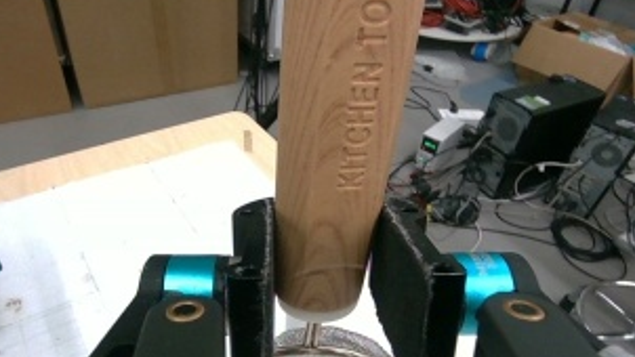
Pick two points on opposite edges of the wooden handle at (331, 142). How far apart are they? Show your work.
Real span ≈ 2.2 cm
Edge pixels: (278, 139), (394, 146)
Apparent span = √((394 - 278)² + (146 - 139)²) = 116 px
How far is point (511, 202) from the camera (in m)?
1.67
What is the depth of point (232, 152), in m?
0.69
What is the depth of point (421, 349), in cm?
7.8
